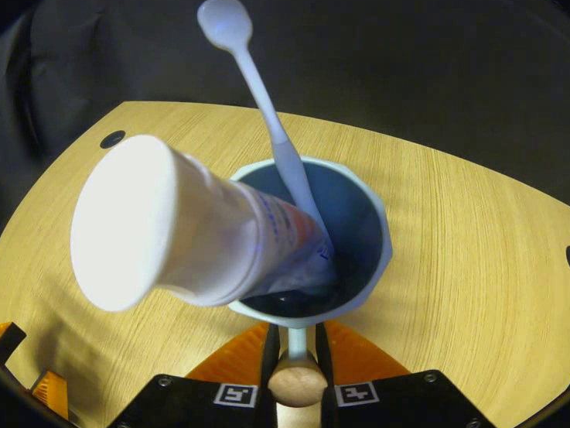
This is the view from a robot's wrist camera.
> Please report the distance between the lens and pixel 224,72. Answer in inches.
12.2
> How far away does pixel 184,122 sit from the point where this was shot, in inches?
14.6
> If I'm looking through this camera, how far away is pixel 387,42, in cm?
19.1
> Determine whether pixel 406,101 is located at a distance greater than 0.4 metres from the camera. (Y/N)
N
